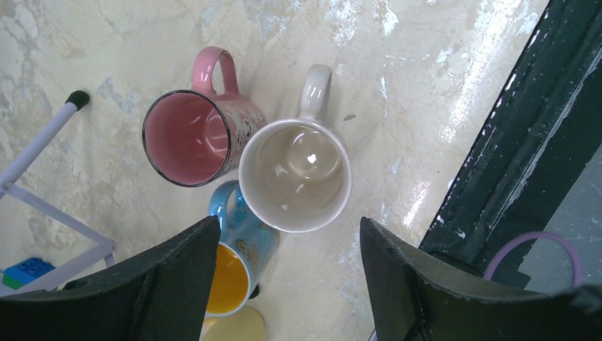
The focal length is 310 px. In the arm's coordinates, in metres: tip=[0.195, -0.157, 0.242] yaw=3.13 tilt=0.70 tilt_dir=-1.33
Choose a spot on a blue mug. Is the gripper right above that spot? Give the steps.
Blue mug: pixel (247, 245)
Where the gripper would land: (335, 162)
Offset right in the picture: about -0.080 m
Offset up in the picture: about -0.076 m
Picture right, in the arm's axes = (cos(yaw), sin(yaw)) = (cos(3.13), sin(3.13)) = (-1.000, 0.012)
Picture up, in the arm's axes = (-sin(yaw), cos(yaw)) = (-0.012, -1.000)
Move = offset right * picture right + offset up * picture up = -0.080 * (-1.000, 0.012) + (-0.076) * (-0.012, -1.000) = (0.081, 0.075) m
Target = tip + move = (0.195, -0.157) + (0.081, 0.075) = (0.276, -0.082) m
Distance to move = sqrt(0.081^2 + 0.075^2) = 0.110 m
Lined up (within 0.02 m)? 0.110 >= 0.02, so no
